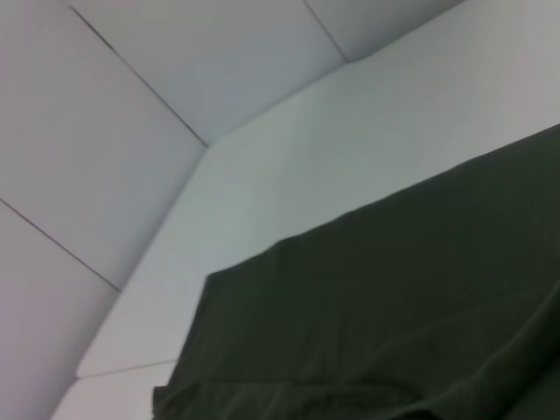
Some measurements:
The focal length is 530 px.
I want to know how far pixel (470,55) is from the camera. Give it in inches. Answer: 26.7 inches.
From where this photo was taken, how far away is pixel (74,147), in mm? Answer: 961 millimetres.
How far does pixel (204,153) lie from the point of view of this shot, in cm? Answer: 116.6 centimetres.
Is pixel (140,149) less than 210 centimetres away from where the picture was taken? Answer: Yep.
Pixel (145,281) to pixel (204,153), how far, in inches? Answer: 14.5 inches.
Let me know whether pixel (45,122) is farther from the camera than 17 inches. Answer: Yep.
